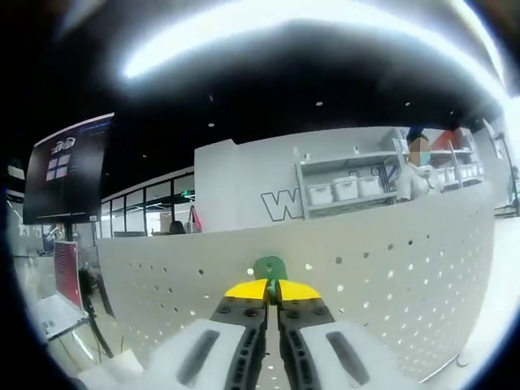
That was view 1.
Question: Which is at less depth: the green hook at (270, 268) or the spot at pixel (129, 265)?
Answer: Of the green hook at (270, 268) and the spot at pixel (129, 265), the one in front from the camera's view is the green hook at (270, 268).

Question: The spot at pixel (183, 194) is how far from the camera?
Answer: The camera is separated from the spot at pixel (183, 194) by 3.61 metres.

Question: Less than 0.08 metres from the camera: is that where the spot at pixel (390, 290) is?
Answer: No.

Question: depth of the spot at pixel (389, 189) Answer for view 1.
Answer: The spot at pixel (389, 189) sits 2.45 metres from the camera.

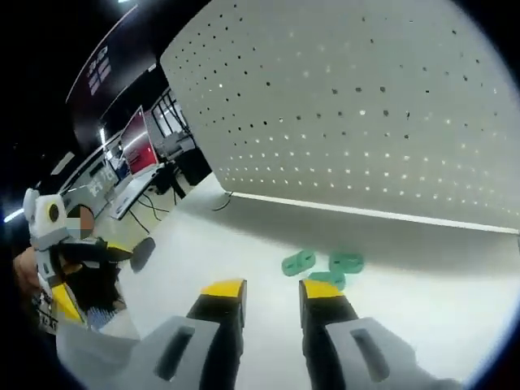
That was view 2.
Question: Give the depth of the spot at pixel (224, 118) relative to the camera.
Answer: The camera sees the spot at pixel (224, 118) at a depth of 0.25 metres.

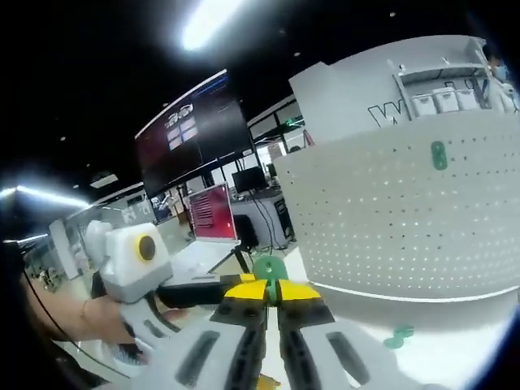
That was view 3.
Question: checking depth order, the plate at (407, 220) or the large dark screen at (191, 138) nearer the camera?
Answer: From the camera's viewpoint, the closer of the plate at (407, 220) and the large dark screen at (191, 138) is the plate.

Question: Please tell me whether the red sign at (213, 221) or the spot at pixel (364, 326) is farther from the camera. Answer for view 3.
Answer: Depth comparison of the red sign at (213, 221) and the spot at pixel (364, 326): the farther is the red sign at (213, 221).

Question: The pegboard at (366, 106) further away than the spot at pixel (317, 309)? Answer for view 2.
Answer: Yes.

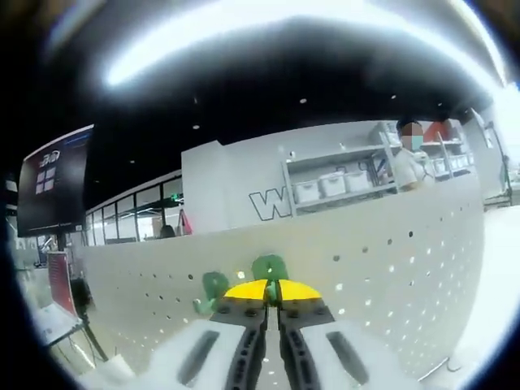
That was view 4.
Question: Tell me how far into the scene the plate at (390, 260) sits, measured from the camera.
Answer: The distance from the camera to the plate at (390, 260) is 0.12 metres.

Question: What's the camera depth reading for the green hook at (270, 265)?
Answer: The camera sees the green hook at (270, 265) at a depth of 0.12 metres.

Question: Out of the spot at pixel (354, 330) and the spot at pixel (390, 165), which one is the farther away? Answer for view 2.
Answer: Comparing how far the spot at pixel (354, 330) and the spot at pixel (390, 165) are from the camera, the farther is the spot at pixel (390, 165).

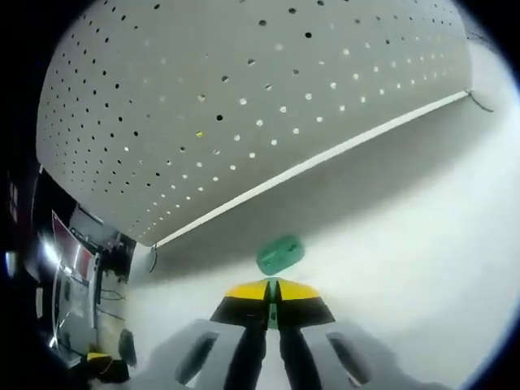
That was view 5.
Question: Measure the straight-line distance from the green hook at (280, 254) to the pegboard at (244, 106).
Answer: The pegboard at (244, 106) lies at a distance from the green hook at (280, 254) of about 0.13 metres.

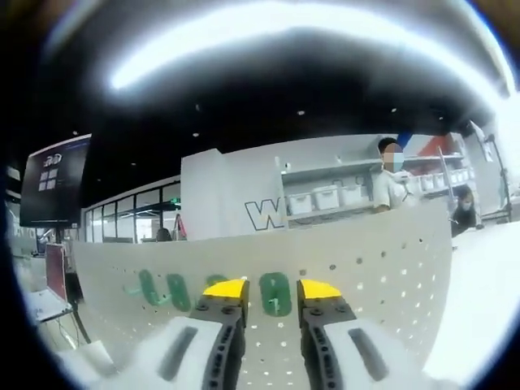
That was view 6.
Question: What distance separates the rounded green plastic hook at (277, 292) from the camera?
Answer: The z-distance from the camera to the rounded green plastic hook at (277, 292) is 0.14 metres.

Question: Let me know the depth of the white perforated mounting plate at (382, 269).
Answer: The depth of the white perforated mounting plate at (382, 269) is 0.13 metres.

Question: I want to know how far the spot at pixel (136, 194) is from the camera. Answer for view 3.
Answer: The spot at pixel (136, 194) appears at a camera distance of 4.40 metres.

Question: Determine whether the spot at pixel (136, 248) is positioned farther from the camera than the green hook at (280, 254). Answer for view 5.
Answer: Yes.

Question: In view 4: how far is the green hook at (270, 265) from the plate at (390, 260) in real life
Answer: The green hook at (270, 265) lies at a distance from the plate at (390, 260) of about 0.10 metres.

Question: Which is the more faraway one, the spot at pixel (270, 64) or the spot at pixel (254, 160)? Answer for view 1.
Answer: From the camera's viewpoint, the farther of the spot at pixel (270, 64) and the spot at pixel (254, 160) is the spot at pixel (254, 160).

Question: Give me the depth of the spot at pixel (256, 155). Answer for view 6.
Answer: The distance between the lens and the spot at pixel (256, 155) is 2.87 metres.

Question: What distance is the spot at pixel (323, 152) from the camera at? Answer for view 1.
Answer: From where the picture was taken, the spot at pixel (323, 152) is about 2.69 metres away.

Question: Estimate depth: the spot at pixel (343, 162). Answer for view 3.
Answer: Seen from the camera, the spot at pixel (343, 162) lies at a depth of 0.28 metres.

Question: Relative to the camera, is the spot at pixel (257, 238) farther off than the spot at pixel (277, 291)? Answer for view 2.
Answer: Yes.

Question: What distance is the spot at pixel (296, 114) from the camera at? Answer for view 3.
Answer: The spot at pixel (296, 114) has a depth from the camera of 3.56 metres.

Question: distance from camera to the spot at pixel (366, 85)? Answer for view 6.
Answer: The spot at pixel (366, 85) is at a depth of 1.70 metres.

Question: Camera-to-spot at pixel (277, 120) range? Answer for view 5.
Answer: Relative to the camera, the spot at pixel (277, 120) sits at a depth of 0.14 metres.

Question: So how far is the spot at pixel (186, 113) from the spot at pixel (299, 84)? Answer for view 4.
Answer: A straight line from the spot at pixel (186, 113) to the spot at pixel (299, 84) would be 1.61 metres long.

